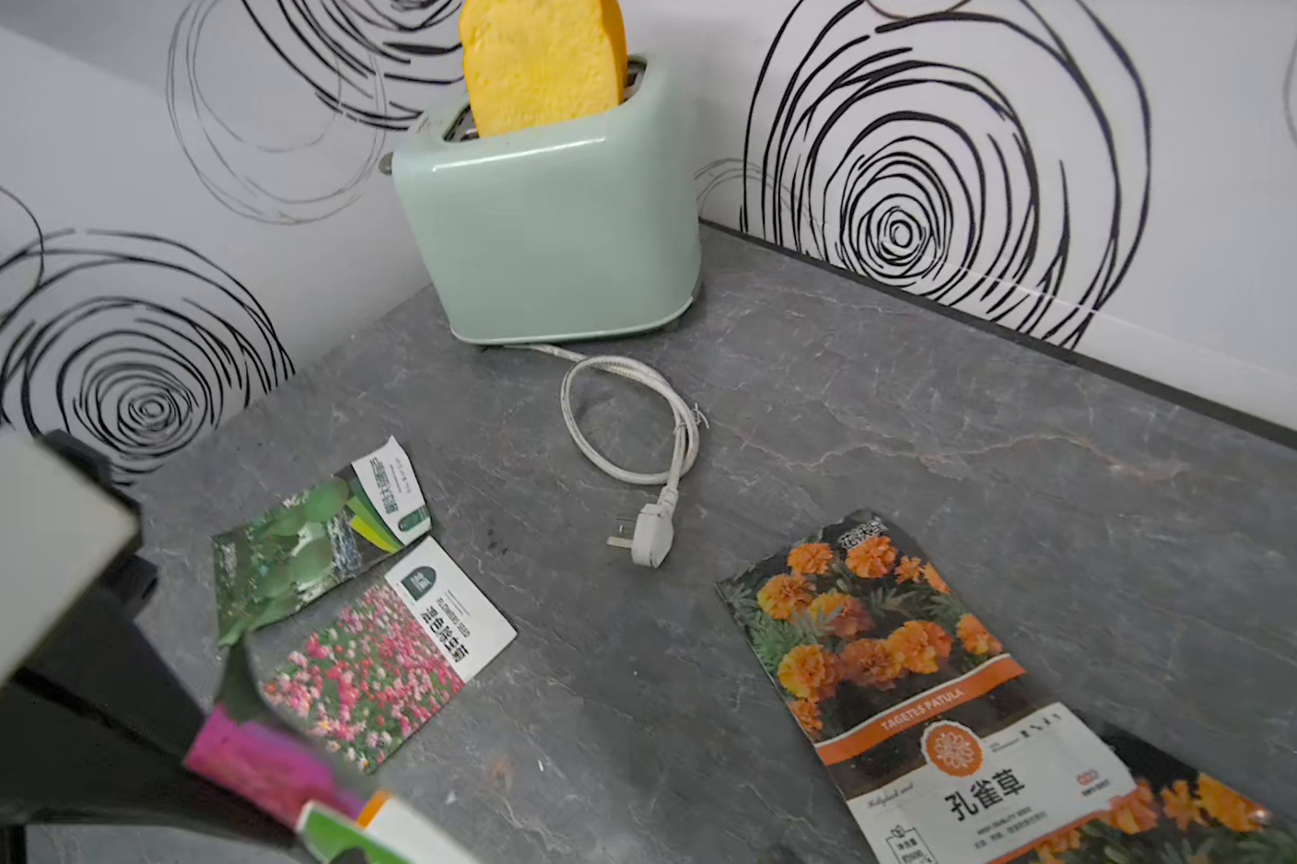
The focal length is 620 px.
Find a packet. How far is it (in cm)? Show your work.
Pixel: (358, 516)
Edges: (215, 597), (417, 484)
Size in the image = sqrt((417 - 215)**2 + (597 - 484)**2) = 231 px
Physical size ~ 17.5 cm
Depth = focal length * physical size / size in the image = 620 * 17.5 / 231 = 47.0 cm
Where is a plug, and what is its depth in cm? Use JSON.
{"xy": [653, 531], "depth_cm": 37.8}
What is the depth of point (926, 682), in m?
0.309
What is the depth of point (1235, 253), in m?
0.344
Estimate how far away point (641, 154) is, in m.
0.419
